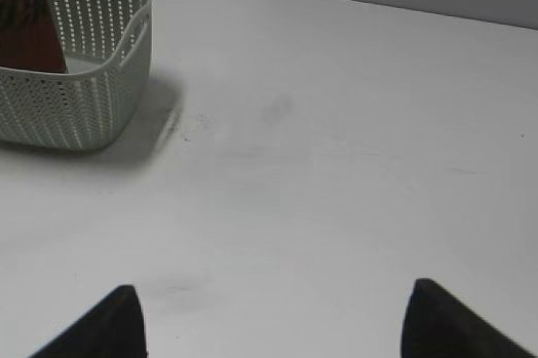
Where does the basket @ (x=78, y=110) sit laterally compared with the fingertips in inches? Left 5.7 inches
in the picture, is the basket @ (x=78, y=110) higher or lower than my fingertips Higher
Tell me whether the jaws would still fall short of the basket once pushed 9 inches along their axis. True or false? True
